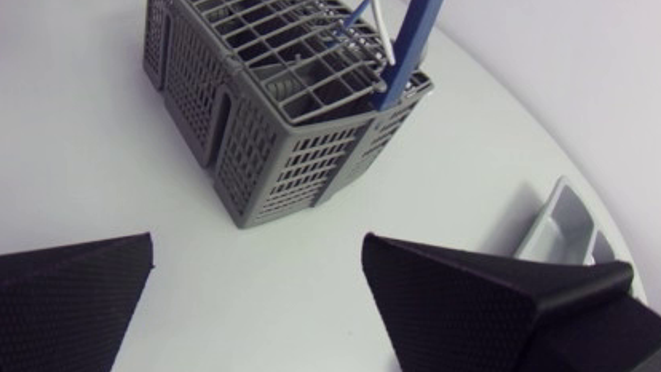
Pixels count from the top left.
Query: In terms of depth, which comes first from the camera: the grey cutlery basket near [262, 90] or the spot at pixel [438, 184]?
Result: The grey cutlery basket near [262, 90].
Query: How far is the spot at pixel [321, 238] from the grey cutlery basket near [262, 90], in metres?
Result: 0.146 m.
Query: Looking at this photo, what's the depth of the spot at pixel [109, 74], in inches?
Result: 11.7 in.
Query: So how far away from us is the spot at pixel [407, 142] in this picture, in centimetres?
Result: 41.6 cm.
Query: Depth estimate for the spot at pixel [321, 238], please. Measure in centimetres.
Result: 29.4 cm.
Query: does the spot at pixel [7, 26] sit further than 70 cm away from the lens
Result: No.
